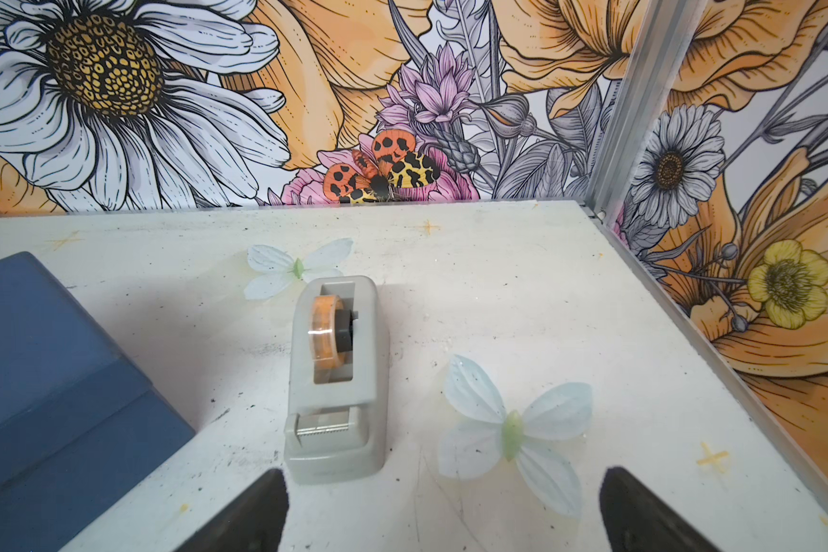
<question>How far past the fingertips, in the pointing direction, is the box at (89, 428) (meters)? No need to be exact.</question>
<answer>It's 0.05 meters.</answer>
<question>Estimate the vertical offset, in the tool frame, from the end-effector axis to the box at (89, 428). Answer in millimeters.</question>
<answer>Move the gripper 28 millimeters down.</answer>
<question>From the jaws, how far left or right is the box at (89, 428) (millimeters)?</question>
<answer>My estimate is 165 millimeters left.</answer>
